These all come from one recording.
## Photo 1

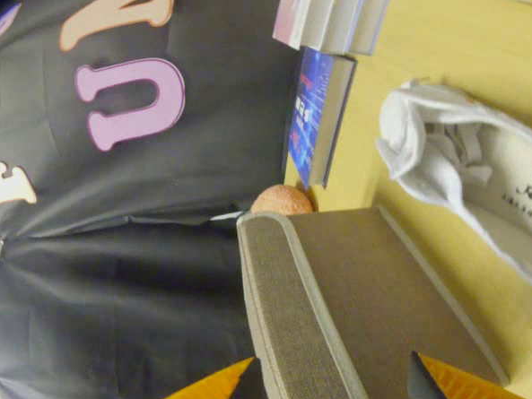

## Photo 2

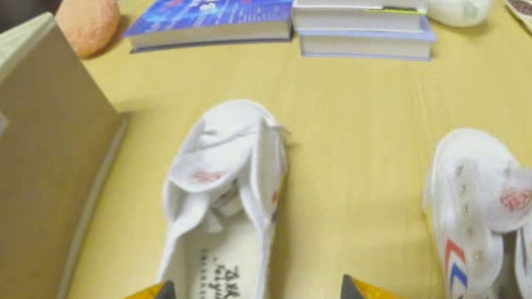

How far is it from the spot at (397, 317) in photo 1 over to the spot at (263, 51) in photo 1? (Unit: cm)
Around 79.7 centimetres, point to point.
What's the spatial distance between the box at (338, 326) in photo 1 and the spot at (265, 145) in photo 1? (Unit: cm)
About 79.7 centimetres apart.
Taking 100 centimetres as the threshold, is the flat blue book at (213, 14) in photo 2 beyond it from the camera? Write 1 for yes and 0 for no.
0
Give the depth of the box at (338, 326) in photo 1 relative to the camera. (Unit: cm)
Approximately 19.3 centimetres.
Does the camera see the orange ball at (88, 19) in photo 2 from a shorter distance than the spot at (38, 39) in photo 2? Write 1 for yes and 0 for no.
0
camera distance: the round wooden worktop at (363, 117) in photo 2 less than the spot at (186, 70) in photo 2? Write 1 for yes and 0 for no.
1
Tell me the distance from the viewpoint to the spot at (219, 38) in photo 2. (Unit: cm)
43.9 centimetres from the camera.
